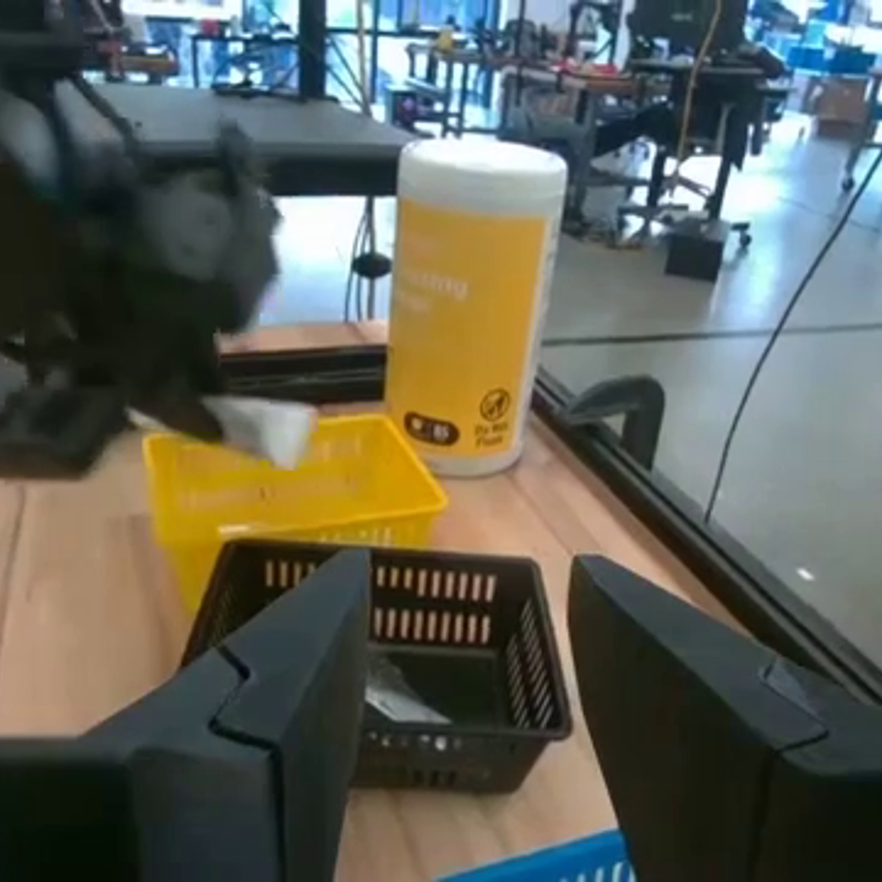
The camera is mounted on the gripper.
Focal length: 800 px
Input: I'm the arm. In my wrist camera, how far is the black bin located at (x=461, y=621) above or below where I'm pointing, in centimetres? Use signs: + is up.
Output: -17.0
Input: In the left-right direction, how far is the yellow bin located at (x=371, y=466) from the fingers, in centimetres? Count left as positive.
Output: 3.6
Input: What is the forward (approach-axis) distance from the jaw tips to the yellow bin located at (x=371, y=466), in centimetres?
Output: 38.6
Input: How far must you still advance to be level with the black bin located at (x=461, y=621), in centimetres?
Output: 25.2
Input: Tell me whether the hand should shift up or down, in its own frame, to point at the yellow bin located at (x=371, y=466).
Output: down
